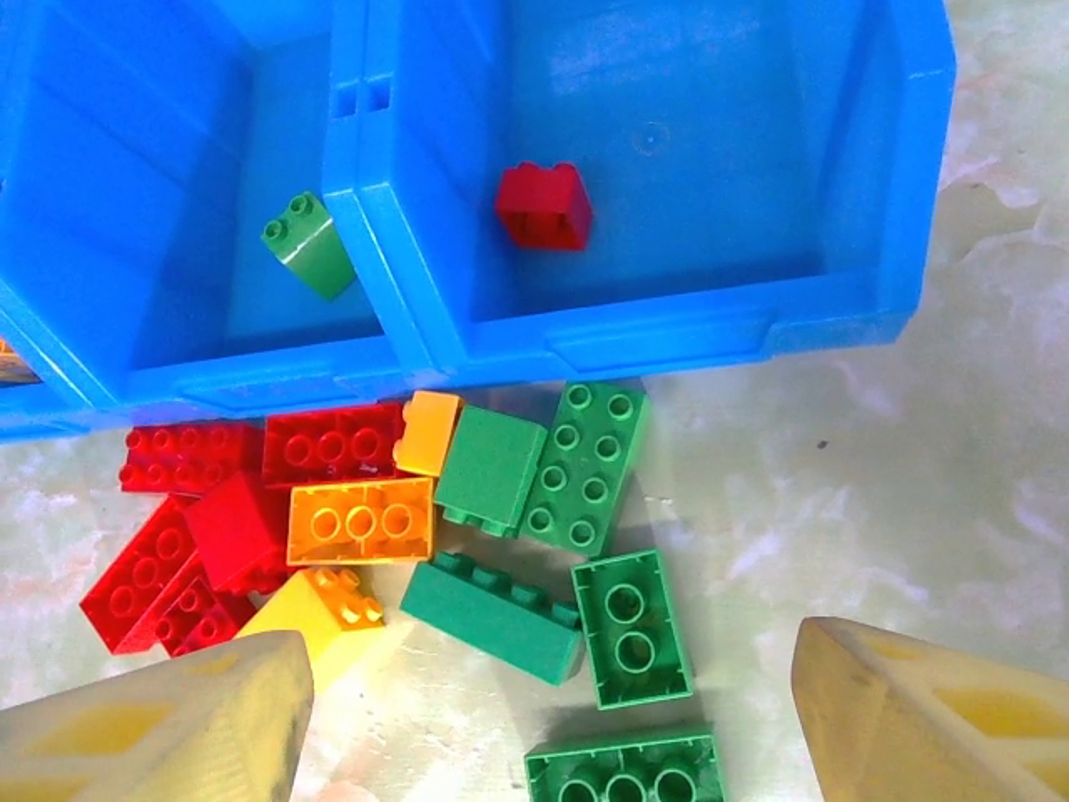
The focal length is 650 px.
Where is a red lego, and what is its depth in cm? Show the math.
Location: (543, 206)
Endpoints: (495, 207), (592, 207)
Size in pixels = 592 − 495 = 97 px
True size ≈ 4.1 cm
Depth = focal length × true size / size in pixels = 650 × 4.1 / 97 = 27.5 cm
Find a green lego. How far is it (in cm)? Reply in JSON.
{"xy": [309, 243], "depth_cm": 29.0}
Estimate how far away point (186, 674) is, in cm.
7.7
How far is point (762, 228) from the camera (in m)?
0.263
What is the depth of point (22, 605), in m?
0.322
